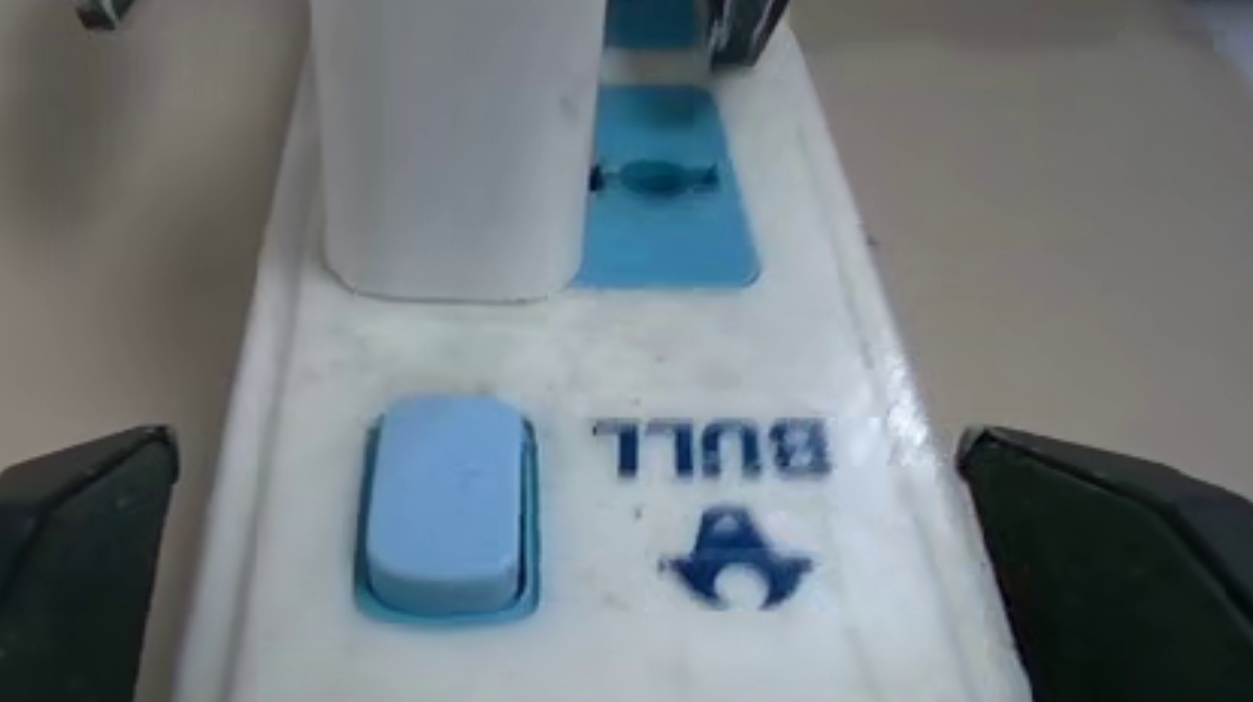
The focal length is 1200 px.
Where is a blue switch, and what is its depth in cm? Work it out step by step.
Pixel: (446, 549)
Edges: (364, 508), (534, 508)
Size in the image = 534 - 364 = 170 px
True size ≈ 1.3 cm
Distance from the camera = focal length × true size / size in the image = 1200 × 1.3 / 170 = 9.2 cm
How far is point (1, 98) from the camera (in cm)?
18.3
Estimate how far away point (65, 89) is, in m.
0.184
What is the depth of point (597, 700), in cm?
8.3
